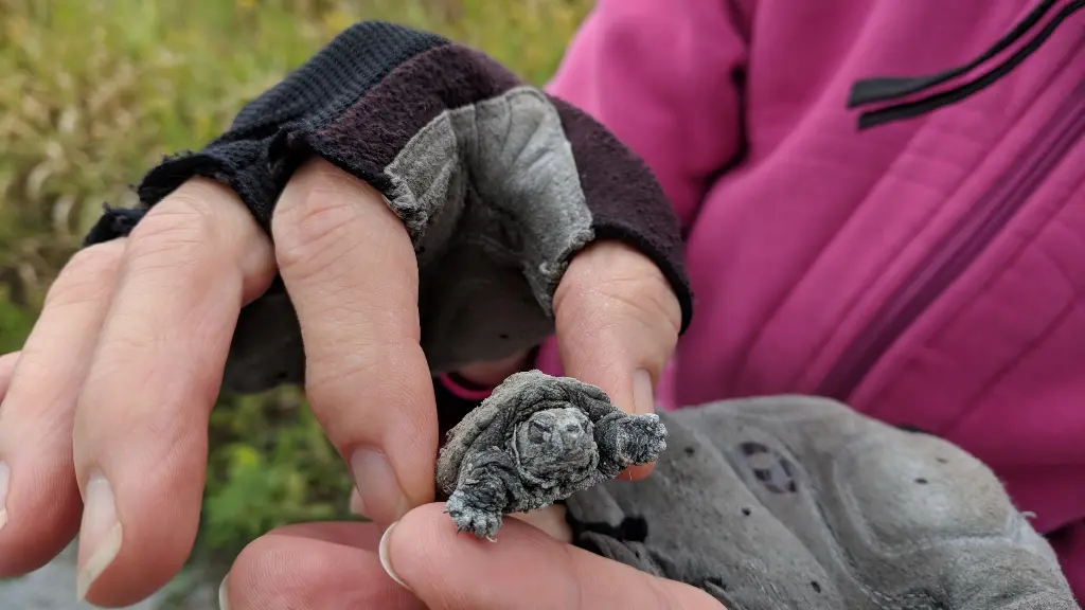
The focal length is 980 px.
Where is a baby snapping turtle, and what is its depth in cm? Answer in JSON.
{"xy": [537, 448], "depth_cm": 13.9}
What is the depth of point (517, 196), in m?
0.187
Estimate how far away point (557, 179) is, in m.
0.182
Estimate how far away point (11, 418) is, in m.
0.153
